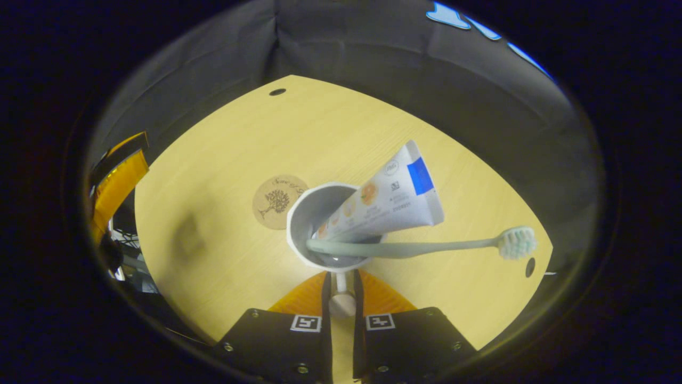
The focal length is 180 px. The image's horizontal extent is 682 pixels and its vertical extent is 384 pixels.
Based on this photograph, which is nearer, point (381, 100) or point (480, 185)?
point (480, 185)

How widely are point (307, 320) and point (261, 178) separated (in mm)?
271

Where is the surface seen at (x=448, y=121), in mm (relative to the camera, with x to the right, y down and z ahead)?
(290, -255, 332)

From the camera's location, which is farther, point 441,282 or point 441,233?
point 441,233

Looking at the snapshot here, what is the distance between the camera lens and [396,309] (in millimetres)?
80

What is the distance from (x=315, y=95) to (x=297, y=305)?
53.5 cm

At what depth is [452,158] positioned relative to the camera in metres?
0.277

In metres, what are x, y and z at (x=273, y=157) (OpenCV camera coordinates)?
(-0.119, -0.109, 0.301)

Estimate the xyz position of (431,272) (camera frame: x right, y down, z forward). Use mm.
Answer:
(126, 97, 195)

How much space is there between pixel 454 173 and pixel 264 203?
0.334 meters

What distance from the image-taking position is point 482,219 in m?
0.217

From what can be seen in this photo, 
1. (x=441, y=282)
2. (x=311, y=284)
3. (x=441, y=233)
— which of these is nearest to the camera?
(x=311, y=284)

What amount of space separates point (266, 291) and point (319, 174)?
0.709 ft

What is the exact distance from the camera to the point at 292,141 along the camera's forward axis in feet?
1.035

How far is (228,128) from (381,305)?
536mm

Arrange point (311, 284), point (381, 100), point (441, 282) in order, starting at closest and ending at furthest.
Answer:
point (311, 284) < point (441, 282) < point (381, 100)

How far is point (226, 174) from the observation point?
297 mm

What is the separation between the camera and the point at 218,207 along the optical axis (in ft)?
0.874

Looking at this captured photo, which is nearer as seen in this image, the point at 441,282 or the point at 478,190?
the point at 441,282

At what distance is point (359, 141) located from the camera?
0.302 meters

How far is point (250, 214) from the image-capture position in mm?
255

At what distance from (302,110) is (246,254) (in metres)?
0.380

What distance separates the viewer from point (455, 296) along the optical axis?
0.172 metres
